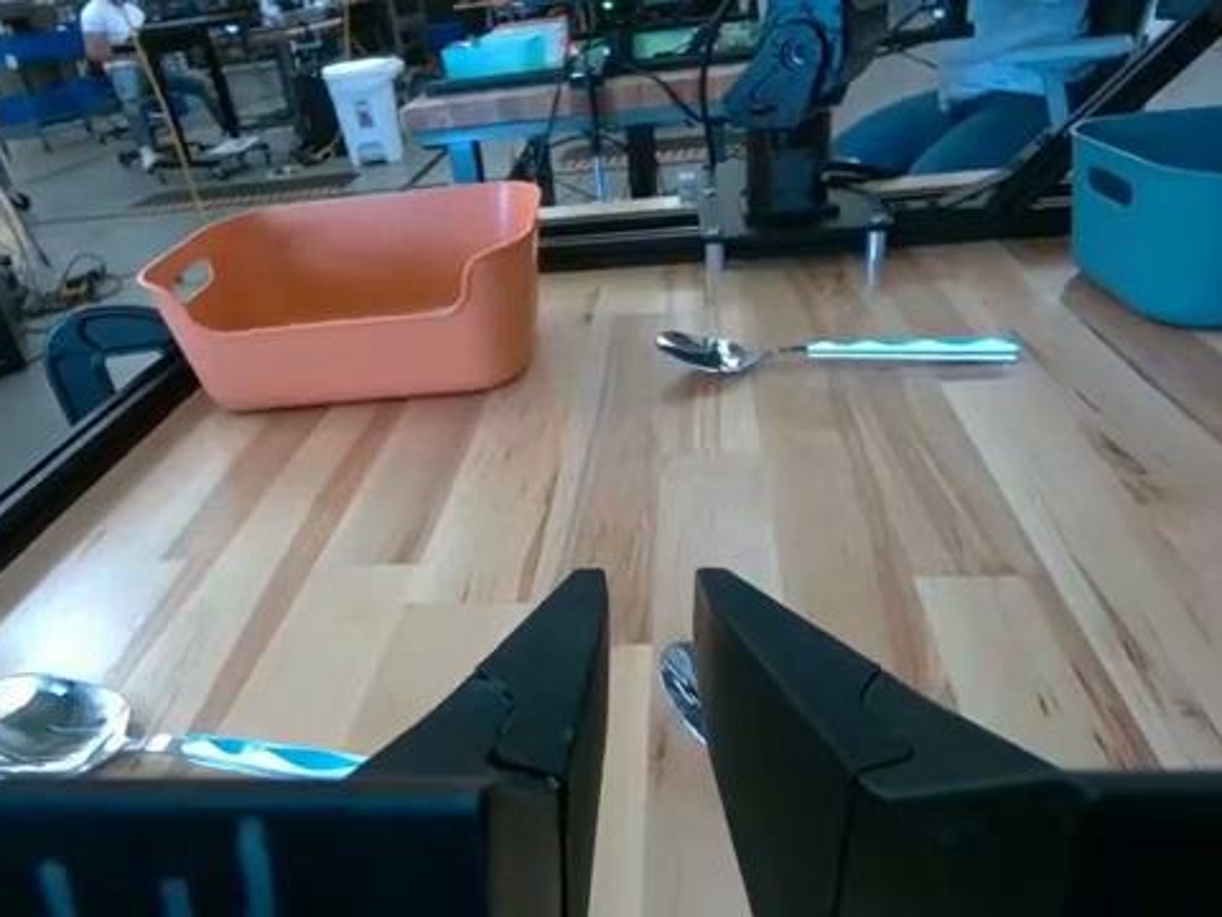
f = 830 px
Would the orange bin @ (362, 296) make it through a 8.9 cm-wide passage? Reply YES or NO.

NO

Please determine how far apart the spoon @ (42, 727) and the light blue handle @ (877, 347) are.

around 38.0 cm

